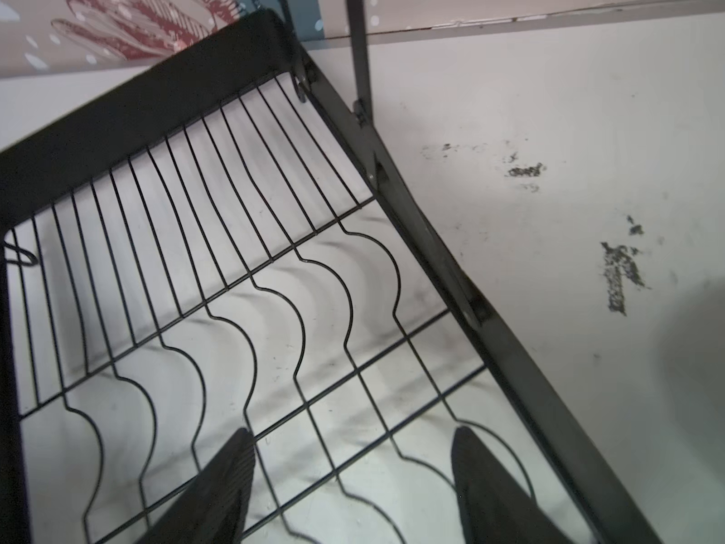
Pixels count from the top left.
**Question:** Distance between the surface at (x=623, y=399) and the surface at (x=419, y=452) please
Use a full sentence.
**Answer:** Taking depth into account, the surface at (x=623, y=399) and the surface at (x=419, y=452) are 126 millimeters apart.

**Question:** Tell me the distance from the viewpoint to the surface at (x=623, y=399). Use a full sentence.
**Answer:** The surface at (x=623, y=399) sits 188 millimeters from the camera.

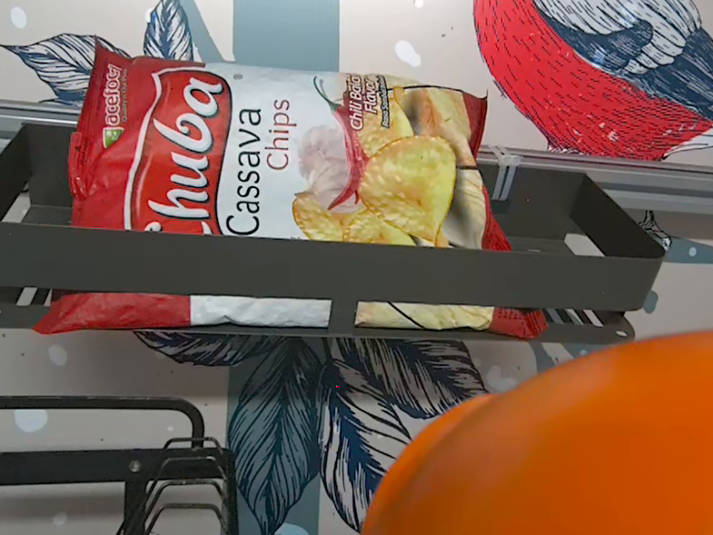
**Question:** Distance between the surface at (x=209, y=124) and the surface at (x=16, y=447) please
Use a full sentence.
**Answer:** Taking depth into account, the surface at (x=209, y=124) and the surface at (x=16, y=447) are 303 millimeters apart.

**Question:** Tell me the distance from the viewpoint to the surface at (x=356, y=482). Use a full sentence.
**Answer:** The surface at (x=356, y=482) sits 549 millimeters from the camera.

